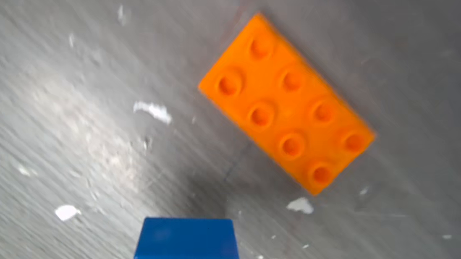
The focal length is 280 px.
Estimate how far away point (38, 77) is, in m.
0.113
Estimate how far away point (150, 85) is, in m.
0.112
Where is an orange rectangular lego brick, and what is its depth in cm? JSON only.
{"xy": [263, 86], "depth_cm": 10.0}
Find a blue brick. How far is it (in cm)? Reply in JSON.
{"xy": [185, 257], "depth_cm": 8.2}
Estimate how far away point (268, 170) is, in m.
0.119
